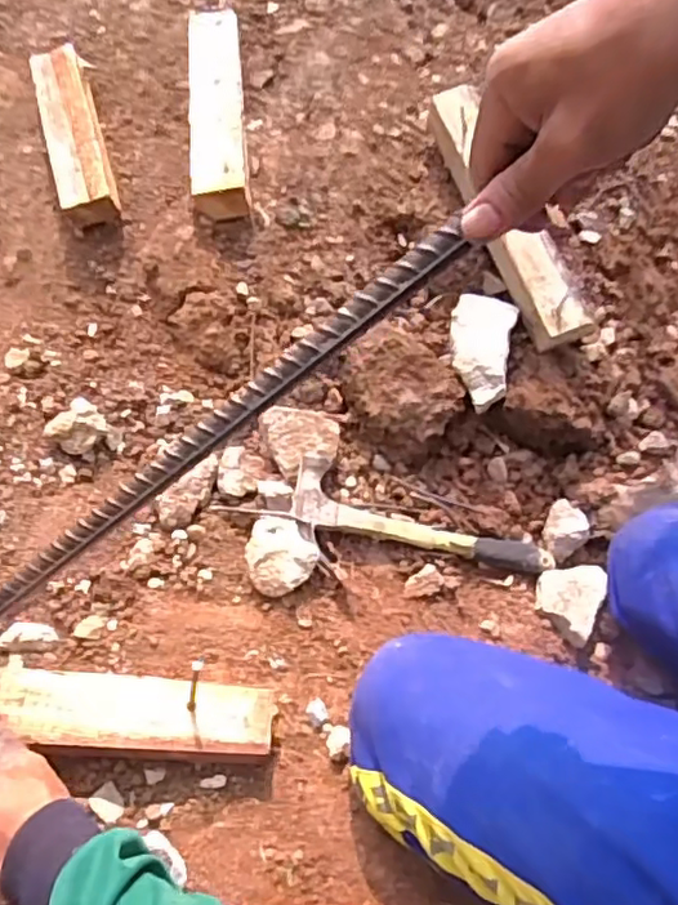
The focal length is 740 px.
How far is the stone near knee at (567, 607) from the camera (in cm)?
75.4
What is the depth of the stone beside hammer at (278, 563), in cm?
69.7
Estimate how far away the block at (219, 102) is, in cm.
84.0
